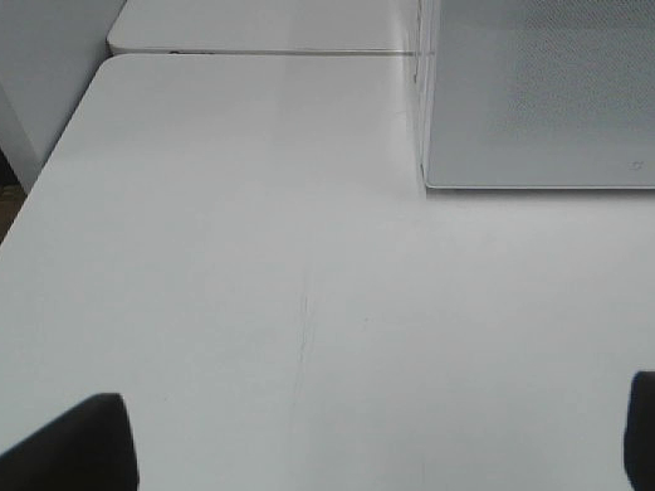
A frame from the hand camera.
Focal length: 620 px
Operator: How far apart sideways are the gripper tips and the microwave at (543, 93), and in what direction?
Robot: 12.2 centimetres to the right
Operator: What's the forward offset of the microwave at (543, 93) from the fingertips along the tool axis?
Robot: 36.8 centimetres
